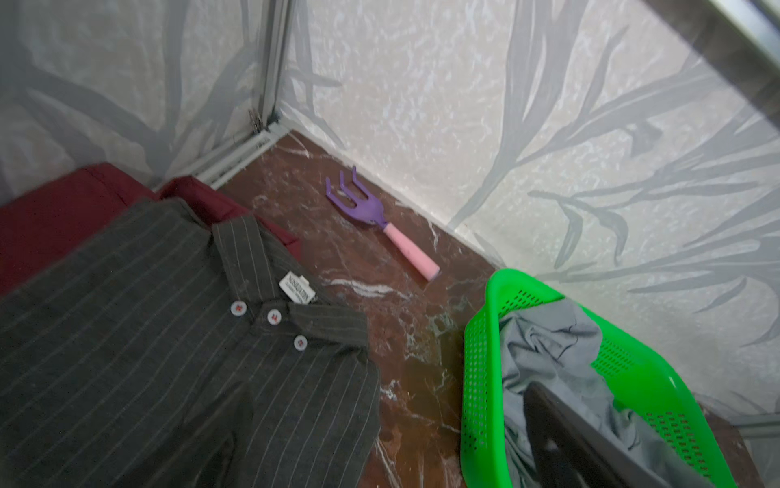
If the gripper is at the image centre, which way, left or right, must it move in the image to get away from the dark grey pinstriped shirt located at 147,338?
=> right
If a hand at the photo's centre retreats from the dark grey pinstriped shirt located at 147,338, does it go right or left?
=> right
